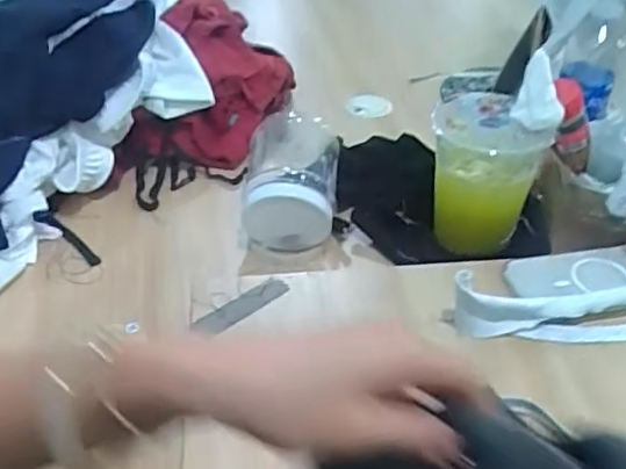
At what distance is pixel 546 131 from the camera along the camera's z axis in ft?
2.020

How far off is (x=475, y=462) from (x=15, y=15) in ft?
2.230

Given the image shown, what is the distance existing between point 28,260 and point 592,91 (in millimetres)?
635

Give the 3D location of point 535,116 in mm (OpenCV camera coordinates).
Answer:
(208, -110, 617)

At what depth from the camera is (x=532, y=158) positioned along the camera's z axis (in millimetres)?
625

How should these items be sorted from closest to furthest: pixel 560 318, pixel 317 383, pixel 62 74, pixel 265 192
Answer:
pixel 317 383
pixel 560 318
pixel 265 192
pixel 62 74

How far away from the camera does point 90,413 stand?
287mm

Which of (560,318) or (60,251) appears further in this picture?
(60,251)

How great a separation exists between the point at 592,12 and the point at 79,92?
569 mm

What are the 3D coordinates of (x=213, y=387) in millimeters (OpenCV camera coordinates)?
(-42, 64, 277)

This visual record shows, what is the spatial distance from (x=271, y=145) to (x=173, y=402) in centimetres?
50.5

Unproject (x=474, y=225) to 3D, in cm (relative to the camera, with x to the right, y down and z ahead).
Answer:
(16.9, -0.9, 69.4)

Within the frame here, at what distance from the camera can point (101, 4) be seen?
0.744m

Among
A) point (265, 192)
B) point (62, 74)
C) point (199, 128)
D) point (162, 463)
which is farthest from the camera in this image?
point (199, 128)

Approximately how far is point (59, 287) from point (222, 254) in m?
0.163

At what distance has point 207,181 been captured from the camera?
82.0 centimetres

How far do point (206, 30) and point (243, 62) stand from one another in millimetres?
69

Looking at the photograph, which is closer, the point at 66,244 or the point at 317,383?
the point at 317,383

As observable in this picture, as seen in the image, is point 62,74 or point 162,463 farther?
point 62,74

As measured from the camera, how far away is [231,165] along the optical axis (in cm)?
82.0

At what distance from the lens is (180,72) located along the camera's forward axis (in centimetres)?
78.4

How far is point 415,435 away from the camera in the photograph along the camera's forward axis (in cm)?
28.5

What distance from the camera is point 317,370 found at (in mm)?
279
